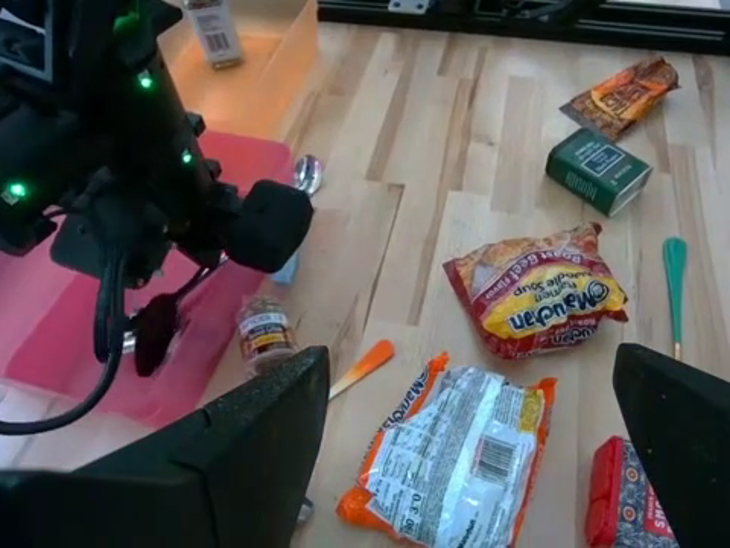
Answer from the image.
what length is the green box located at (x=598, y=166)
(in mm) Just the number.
89
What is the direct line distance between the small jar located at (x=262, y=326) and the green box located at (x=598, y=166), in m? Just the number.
0.332
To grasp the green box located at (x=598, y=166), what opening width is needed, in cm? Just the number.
6.3
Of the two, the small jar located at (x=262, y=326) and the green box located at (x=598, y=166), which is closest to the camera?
small jar
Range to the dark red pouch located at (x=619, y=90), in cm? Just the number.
54.7
